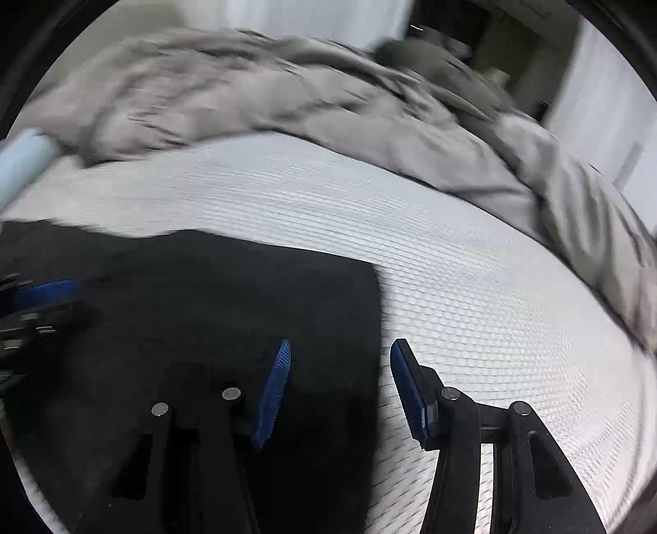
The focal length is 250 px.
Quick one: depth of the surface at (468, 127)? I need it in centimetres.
Approximately 36 cm.
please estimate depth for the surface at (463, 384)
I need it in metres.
About 0.15 m from the camera.
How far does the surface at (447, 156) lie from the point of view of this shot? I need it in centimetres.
35 cm, roughly.
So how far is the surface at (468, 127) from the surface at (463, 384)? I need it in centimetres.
Looks like 45 cm.
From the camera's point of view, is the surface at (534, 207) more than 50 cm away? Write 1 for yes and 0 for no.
0
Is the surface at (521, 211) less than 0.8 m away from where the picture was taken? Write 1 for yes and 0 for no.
1
